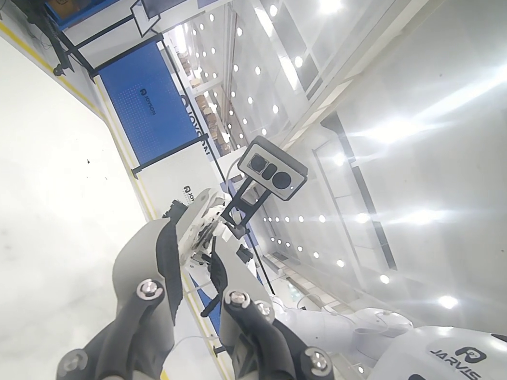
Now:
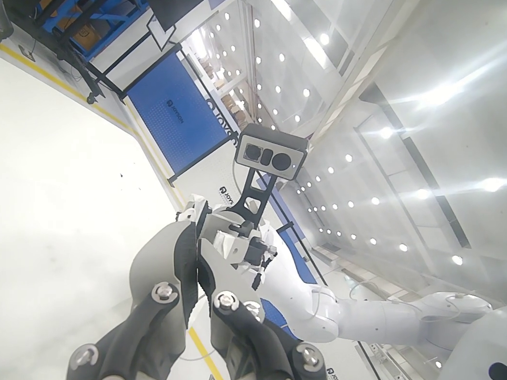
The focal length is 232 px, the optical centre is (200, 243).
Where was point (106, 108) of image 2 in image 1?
[74, 83]
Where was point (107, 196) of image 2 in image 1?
[72, 182]
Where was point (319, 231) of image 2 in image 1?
[271, 240]
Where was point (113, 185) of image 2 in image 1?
[78, 170]
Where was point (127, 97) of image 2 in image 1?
[98, 76]
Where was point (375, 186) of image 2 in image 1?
[323, 205]
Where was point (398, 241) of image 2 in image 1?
[336, 257]
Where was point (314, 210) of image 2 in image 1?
[269, 220]
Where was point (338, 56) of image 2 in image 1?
[308, 80]
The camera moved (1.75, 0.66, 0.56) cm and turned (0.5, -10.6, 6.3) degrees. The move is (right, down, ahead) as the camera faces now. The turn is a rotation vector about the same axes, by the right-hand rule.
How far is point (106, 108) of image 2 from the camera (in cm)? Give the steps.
Match in image 1: (74, 83)
Lens distortion: too large to triangulate
Depth ≈ 273.7 cm
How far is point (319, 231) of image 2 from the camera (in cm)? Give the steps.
Match in image 1: (271, 240)
Lens distortion: small
Without the rotation = (271, 240) rotated by (-0.5, 10.6, -6.3) degrees = (321, 231)
Disparity in x = 321 - 319 = 2 px, too small to triangulate
Depth ≈ 709.9 cm
